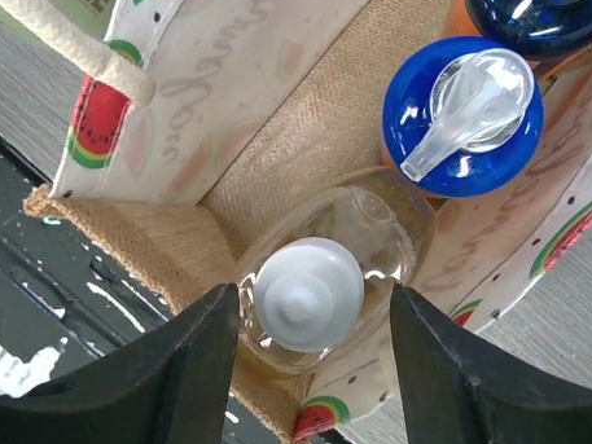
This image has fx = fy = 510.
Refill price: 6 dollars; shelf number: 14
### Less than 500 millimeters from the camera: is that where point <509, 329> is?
yes

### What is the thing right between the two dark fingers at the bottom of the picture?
It is a clear bottle with a round white cap.

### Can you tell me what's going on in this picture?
Two black gripper fingers are reaching around a clear bottle with a white cap inside a fabric bag printed with watermelon slices, with blue-topped containers nearby.

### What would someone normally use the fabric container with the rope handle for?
It is normally used for carrying or storing things.

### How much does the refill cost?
6 dollars

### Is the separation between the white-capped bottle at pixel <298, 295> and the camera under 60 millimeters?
no

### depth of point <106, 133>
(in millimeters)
I'd say 192 millimeters.

